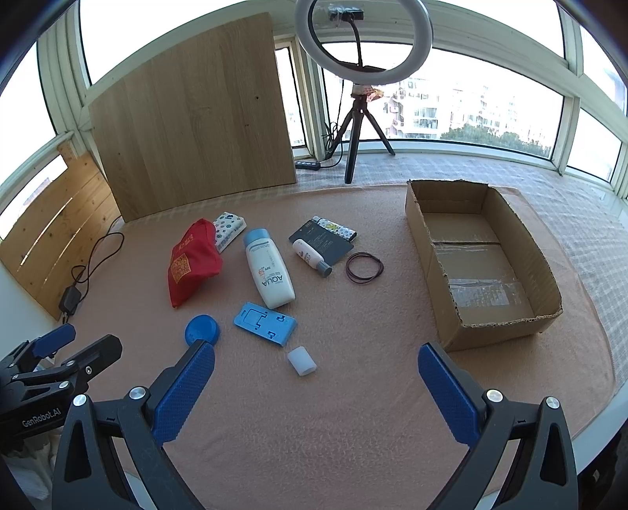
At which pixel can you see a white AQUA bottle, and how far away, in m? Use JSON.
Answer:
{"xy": [269, 269], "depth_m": 0.317}

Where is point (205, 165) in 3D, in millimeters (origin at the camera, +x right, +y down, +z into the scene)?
(-252, -245, 477)

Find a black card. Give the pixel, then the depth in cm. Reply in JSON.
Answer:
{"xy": [322, 240], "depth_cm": 36.5}

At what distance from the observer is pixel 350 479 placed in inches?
6.51

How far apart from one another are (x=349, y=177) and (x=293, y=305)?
31.0 centimetres

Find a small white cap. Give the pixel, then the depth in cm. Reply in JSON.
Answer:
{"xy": [301, 361], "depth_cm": 24.6}

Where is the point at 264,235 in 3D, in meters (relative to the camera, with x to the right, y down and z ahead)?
(-0.077, -0.057, 0.363)

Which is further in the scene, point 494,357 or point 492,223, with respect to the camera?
point 492,223

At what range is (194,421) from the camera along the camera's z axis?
0.710ft

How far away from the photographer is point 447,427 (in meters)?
0.181

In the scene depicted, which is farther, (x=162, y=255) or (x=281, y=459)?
(x=162, y=255)

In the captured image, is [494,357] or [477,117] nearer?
[494,357]

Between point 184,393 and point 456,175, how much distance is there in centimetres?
61.7

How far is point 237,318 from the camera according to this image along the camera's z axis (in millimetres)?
299

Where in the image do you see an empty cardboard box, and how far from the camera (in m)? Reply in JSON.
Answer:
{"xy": [483, 259], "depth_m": 0.302}

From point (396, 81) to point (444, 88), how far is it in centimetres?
27.8

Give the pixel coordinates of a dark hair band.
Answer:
(364, 267)

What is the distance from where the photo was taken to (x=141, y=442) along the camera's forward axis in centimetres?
4.1

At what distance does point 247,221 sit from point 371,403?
0.369 metres

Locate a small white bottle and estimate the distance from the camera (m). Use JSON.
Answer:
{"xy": [312, 257], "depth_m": 0.331}

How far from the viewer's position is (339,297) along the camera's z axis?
30.4 cm

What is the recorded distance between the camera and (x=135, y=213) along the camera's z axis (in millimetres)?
547

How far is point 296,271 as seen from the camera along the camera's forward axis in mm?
343
